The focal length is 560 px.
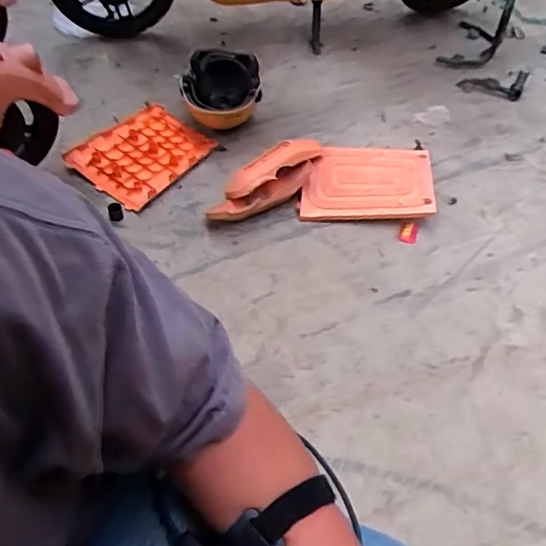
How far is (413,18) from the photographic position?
2.054 meters

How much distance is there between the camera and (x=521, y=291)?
128.2 centimetres

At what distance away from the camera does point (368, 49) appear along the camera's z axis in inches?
73.05

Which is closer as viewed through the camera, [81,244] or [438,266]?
[81,244]

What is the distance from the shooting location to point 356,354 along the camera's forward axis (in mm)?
1150

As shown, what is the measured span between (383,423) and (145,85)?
1143 millimetres

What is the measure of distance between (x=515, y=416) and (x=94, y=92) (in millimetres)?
1305

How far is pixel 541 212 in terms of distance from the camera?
144.6 centimetres

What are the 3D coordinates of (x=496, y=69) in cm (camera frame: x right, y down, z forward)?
(73.7, -67.0, 185.8)

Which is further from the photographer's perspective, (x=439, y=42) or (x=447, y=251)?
(x=439, y=42)

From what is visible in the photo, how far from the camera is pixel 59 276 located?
0.879 feet

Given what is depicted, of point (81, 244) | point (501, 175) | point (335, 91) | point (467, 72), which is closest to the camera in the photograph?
point (81, 244)

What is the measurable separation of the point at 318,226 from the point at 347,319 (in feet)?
0.861

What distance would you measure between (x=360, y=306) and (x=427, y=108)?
767mm

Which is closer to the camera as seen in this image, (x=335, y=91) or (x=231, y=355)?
(x=231, y=355)

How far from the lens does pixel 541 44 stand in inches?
77.65

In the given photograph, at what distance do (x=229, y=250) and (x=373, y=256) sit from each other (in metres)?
0.336

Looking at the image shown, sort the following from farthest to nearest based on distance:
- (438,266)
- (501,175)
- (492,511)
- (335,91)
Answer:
1. (335,91)
2. (501,175)
3. (438,266)
4. (492,511)

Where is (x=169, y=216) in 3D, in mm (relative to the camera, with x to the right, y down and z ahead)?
(-246, -134, 1332)

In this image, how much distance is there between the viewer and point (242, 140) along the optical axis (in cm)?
149.8

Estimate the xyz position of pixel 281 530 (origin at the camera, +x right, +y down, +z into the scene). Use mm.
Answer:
(6, 175, 383)

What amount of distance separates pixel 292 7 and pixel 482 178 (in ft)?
2.626

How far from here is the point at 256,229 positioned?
1.331 meters
